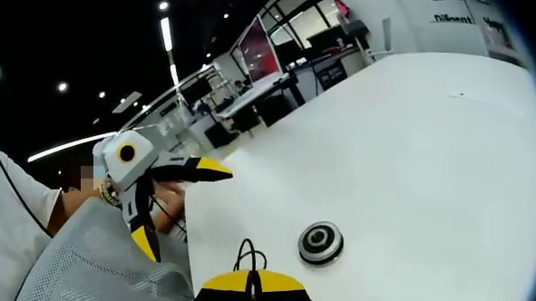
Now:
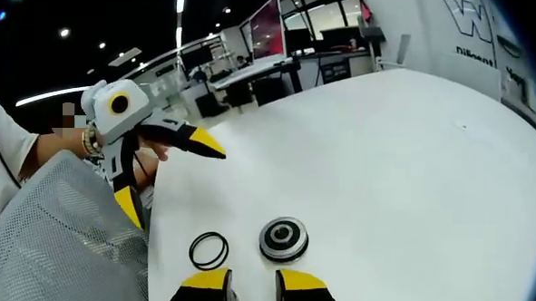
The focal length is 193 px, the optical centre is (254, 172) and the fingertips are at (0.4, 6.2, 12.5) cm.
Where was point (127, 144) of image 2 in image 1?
[141, 189]
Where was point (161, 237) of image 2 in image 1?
[201, 264]
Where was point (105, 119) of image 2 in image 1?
[117, 169]
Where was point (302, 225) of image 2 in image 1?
[335, 226]
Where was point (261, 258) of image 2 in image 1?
[302, 263]
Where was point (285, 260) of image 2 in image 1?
[324, 261]
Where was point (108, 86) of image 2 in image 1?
[114, 139]
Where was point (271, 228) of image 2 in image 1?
[307, 234]
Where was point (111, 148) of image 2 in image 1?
[126, 194]
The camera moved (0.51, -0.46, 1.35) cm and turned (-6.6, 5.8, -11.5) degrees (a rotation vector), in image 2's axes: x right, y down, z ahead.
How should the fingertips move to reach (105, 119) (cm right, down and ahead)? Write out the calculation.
Match in image 1: (117, 169)
Lens distortion: too large to triangulate
Depth by eye ≈ 17.4 cm
Right of the camera ≈ -17.8 cm
Down from the camera ≈ -6.4 cm
From the fingertips = (right, down, depth) - fingertips = (-17.8, -6.4, 17.4) - (0.4, 6.2, 12.5) = (-18.2, -12.6, 4.9) cm
Would the fingertips close on that exact spot? no
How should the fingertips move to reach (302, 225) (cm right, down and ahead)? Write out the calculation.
Match in image 1: (335, 226)
Lens distortion: too large to triangulate
Depth by eye ≈ 16.0 cm
Right of the camera ≈ 4.2 cm
Down from the camera ≈ 4.6 cm
From the fingertips = (right, down, depth) - fingertips = (4.2, 4.6, 16.0) - (0.4, 6.2, 12.5) = (3.8, -1.6, 3.5) cm
Would the fingertips close on that exact spot? no
